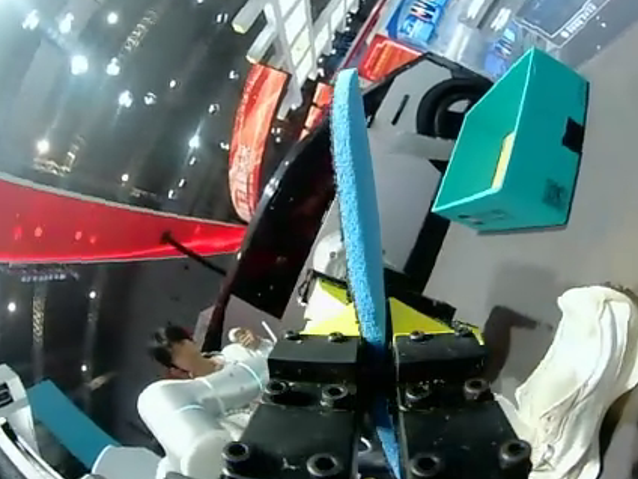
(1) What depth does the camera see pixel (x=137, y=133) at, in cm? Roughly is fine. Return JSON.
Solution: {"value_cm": 526}
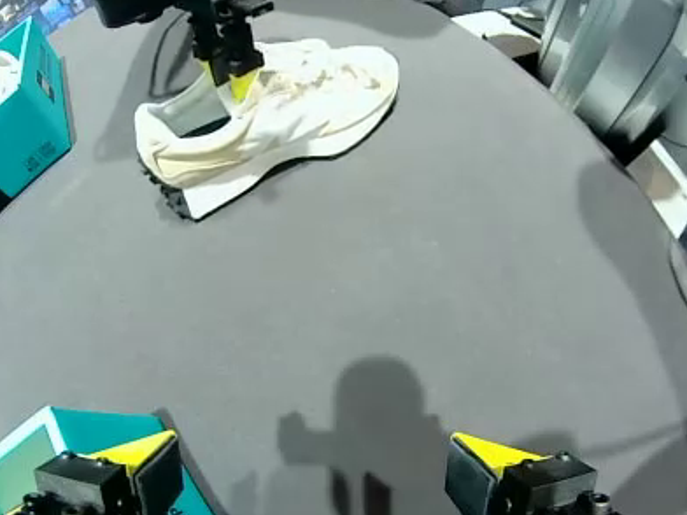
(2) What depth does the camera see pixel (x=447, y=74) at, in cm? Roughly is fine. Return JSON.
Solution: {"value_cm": 44}
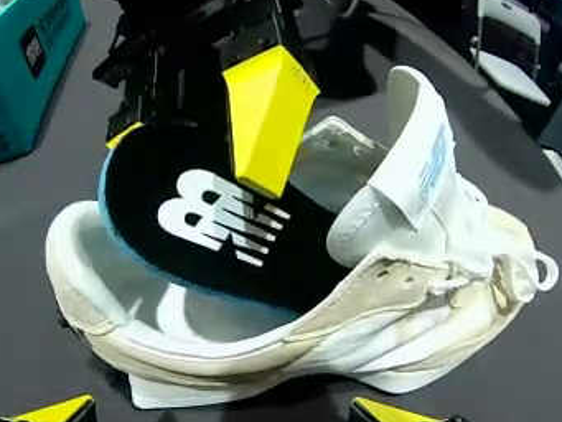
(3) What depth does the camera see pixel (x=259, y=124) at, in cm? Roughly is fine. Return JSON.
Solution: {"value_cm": 10}
